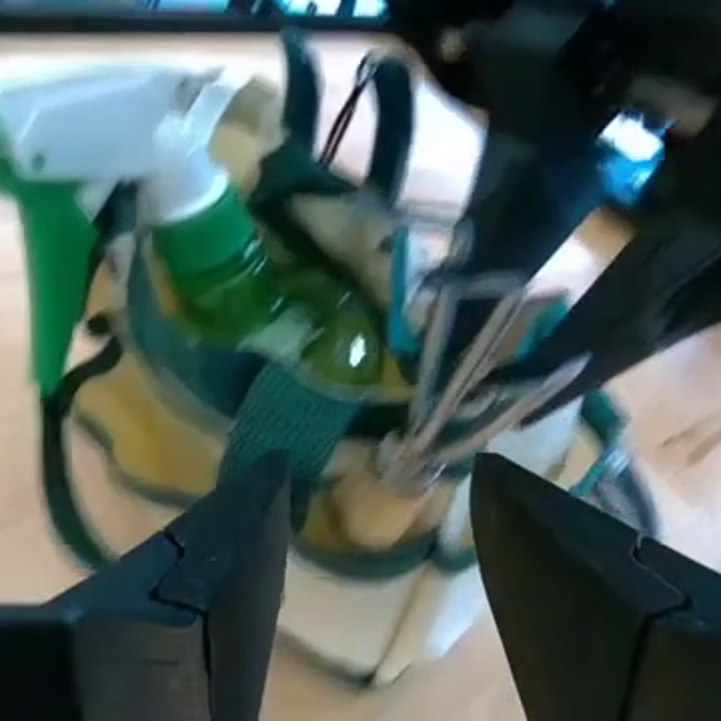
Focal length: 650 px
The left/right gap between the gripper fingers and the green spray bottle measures 64 mm to the left.
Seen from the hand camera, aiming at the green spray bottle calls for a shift up.
